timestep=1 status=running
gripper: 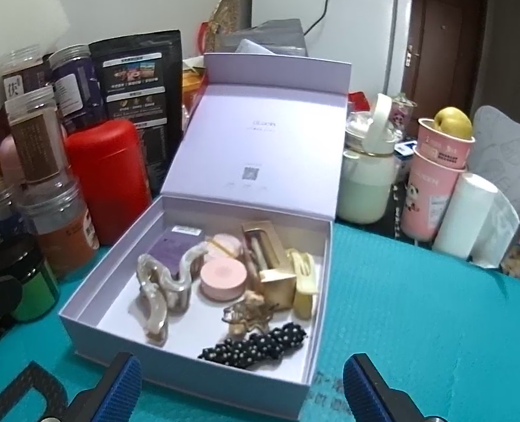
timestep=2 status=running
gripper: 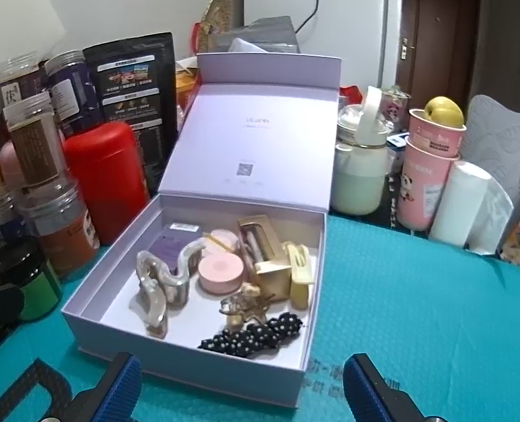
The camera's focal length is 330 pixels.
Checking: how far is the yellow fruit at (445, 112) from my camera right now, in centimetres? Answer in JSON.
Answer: {"result_cm": 38.6}
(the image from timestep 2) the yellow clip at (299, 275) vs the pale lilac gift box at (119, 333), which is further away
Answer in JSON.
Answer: {"result": "yellow clip"}
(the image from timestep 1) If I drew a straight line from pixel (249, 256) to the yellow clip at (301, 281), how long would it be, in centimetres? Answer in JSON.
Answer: {"result_cm": 6.4}
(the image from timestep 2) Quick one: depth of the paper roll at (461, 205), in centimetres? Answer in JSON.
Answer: {"result_cm": 41.2}
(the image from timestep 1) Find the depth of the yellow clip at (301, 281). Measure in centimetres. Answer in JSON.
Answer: {"result_cm": 32.8}
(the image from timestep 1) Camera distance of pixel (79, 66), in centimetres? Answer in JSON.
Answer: {"result_cm": 36.5}
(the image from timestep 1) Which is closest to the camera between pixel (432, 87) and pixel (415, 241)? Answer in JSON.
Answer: {"result": "pixel (415, 241)"}
